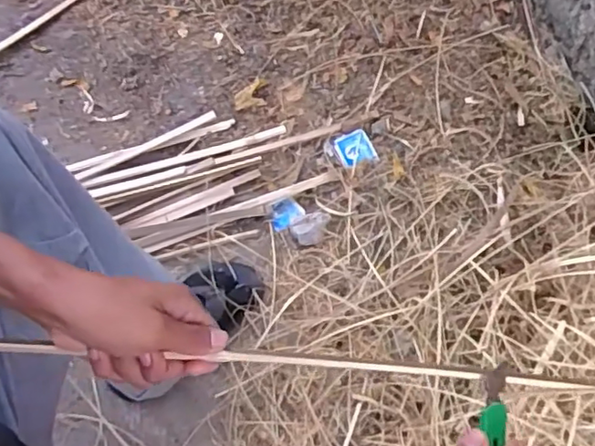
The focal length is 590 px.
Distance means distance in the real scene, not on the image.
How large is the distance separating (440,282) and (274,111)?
42.9cm

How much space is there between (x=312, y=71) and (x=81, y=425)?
693 millimetres

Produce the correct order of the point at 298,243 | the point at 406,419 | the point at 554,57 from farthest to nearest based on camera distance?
the point at 554,57, the point at 298,243, the point at 406,419

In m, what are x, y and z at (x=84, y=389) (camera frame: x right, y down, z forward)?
(-0.301, 0.236, 0.830)

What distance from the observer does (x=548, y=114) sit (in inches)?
40.15

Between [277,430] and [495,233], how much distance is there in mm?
422

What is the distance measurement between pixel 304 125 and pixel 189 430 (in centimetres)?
53.8

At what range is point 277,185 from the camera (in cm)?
101.3

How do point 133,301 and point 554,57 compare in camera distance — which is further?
point 554,57

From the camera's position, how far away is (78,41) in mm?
1134

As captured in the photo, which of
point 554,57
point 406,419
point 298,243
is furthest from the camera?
point 554,57

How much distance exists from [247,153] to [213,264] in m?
0.22

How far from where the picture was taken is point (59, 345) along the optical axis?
0.41 meters

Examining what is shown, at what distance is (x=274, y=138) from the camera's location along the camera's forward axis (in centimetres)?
103.4

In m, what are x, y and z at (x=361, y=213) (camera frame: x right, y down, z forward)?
(0.106, -0.015, 0.969)

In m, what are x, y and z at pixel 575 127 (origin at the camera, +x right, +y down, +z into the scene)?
(0.478, -0.165, 1.012)

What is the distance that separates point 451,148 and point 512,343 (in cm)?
35.3

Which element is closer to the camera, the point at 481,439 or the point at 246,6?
the point at 481,439

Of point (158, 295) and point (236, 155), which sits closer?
point (158, 295)

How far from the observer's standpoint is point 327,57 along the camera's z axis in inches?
42.24

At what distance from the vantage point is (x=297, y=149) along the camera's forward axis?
1.02 metres

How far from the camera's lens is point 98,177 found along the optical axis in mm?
993

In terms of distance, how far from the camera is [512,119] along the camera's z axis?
1008 millimetres
